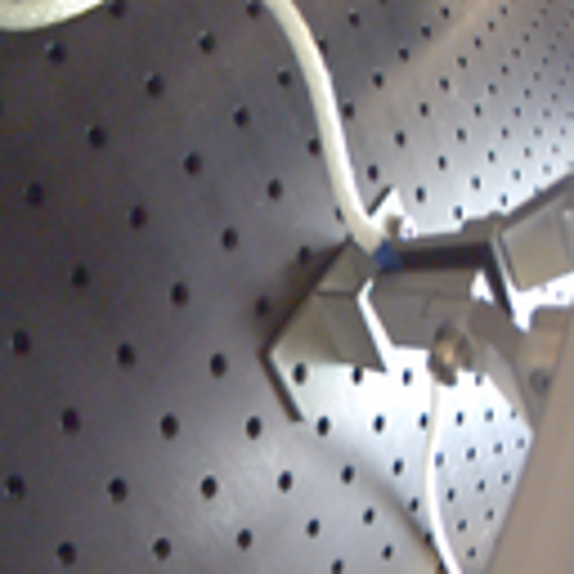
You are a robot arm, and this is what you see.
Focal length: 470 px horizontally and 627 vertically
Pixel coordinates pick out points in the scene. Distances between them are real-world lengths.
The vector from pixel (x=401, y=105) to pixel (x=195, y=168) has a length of 11 centimetres.
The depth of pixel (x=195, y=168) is 17 centimetres.
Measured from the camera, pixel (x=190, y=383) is 16 centimetres away.
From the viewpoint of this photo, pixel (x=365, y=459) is 21 centimetres away.
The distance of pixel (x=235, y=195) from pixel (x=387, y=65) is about 10 centimetres.
